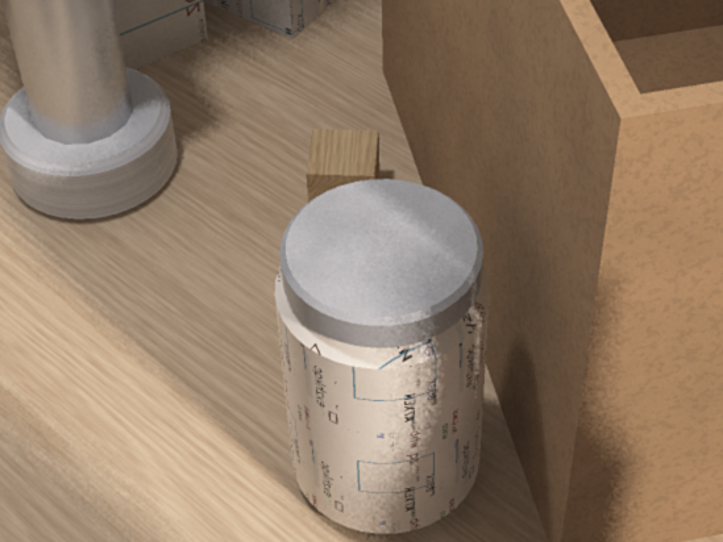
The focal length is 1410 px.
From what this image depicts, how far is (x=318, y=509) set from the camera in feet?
1.764

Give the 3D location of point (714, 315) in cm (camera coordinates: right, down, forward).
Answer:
(10.9, 1.4, 43.4)

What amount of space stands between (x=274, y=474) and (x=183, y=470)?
0.036 m

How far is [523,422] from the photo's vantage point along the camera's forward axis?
0.540 metres

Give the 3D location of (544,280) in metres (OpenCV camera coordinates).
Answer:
(0.061, 0.003, 0.471)

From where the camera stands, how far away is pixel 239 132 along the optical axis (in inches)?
27.46

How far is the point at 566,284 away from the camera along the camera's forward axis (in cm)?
44.4

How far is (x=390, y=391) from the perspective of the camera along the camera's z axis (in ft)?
1.533

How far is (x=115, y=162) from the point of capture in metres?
0.636

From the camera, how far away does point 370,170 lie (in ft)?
2.070

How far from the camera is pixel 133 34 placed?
28.24 inches

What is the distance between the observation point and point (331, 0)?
0.765 metres

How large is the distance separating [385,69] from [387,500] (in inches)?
10.90

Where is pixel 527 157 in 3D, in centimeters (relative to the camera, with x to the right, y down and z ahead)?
(5.5, -3.8, 46.6)
